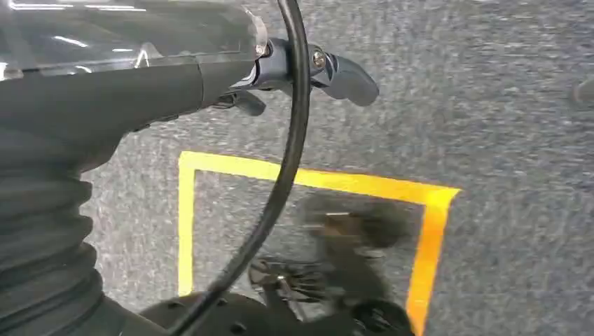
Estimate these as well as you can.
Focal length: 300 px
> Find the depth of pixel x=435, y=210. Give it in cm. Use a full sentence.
Pixel x=435, y=210 appears at a camera distance of 38.2 centimeters.
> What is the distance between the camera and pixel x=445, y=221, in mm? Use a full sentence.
Pixel x=445, y=221 appears at a camera distance of 381 millimeters.
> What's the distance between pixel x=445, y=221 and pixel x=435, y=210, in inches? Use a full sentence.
Pixel x=445, y=221 and pixel x=435, y=210 sit about 0.7 inches from each other.
